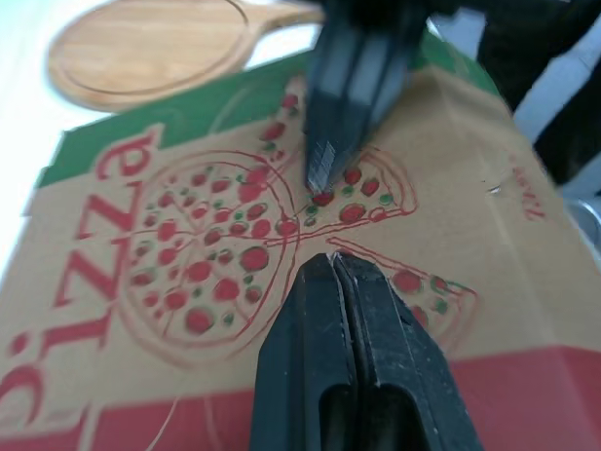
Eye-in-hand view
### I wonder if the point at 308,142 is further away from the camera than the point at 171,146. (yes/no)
no

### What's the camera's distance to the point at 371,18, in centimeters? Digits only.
13.3

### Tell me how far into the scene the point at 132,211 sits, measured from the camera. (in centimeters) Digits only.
17.1

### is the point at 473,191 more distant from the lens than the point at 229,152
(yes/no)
no

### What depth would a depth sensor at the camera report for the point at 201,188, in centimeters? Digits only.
16.6

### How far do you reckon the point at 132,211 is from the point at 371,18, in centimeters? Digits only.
12.5

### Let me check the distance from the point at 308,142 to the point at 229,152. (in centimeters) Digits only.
5.7

